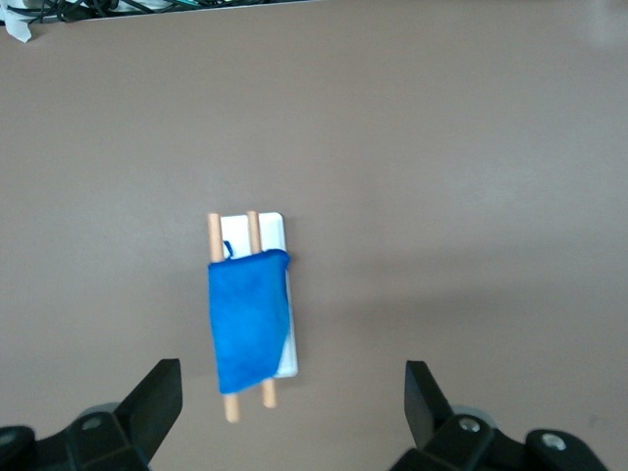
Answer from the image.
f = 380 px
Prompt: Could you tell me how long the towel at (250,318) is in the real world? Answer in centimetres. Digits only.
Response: 15.1

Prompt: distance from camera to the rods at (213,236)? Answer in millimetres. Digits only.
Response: 430

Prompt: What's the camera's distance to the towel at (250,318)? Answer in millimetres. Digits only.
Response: 445

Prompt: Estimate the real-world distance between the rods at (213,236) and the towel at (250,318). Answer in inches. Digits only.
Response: 4.1

